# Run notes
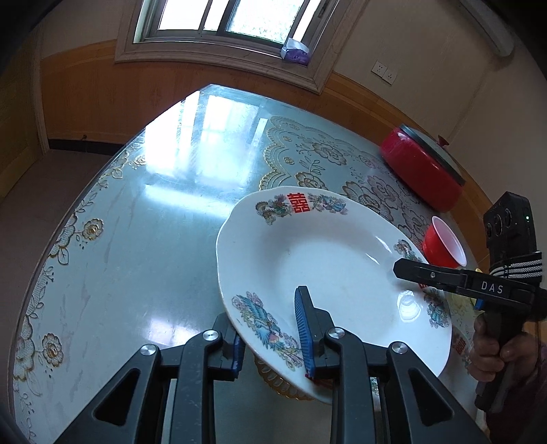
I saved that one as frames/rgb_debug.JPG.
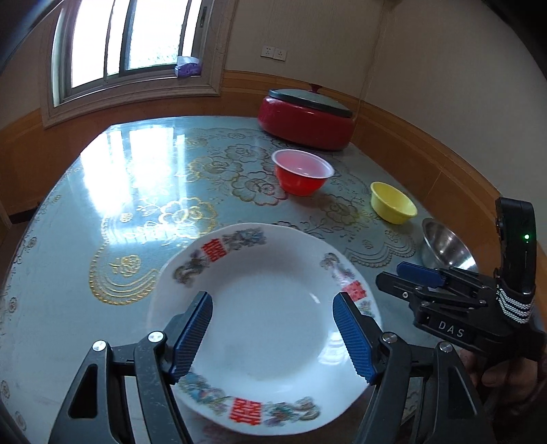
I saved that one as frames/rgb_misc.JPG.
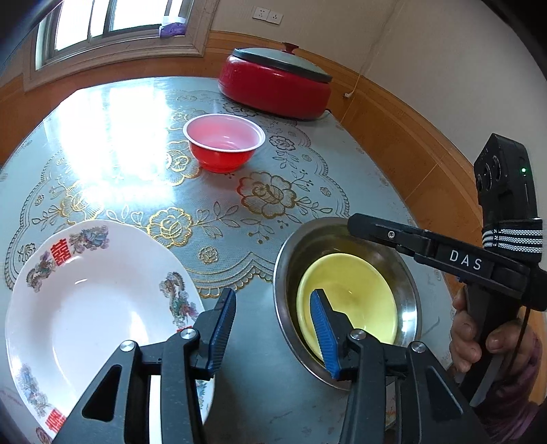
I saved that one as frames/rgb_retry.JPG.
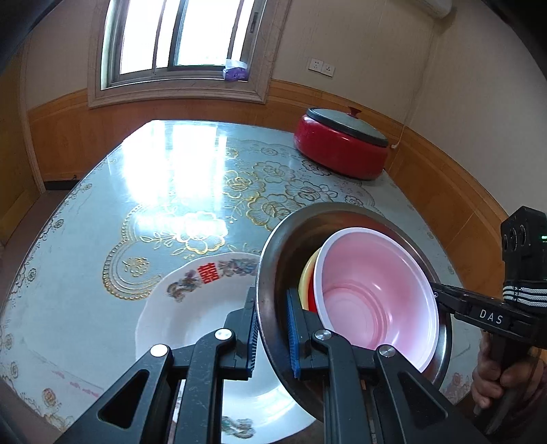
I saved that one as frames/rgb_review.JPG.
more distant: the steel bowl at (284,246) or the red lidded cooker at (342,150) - The red lidded cooker
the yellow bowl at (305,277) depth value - 12.1 cm
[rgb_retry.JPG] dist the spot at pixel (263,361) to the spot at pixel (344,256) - 13.0 cm
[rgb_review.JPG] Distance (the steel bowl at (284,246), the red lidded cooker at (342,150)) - 51.8 cm
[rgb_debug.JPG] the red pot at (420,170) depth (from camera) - 45.8 cm
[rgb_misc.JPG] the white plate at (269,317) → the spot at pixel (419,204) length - 56.9 cm
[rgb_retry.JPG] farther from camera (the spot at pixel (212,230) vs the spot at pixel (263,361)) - The spot at pixel (212,230)
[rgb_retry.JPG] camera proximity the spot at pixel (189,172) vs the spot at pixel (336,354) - The spot at pixel (336,354)
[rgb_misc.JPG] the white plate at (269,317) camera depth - 19.7 cm
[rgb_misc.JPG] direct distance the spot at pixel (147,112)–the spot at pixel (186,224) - 127.9 cm
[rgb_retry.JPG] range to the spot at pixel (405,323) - 18.4 cm
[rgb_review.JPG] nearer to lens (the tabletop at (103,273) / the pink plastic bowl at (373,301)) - The pink plastic bowl
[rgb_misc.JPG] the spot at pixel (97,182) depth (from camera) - 31.0 cm
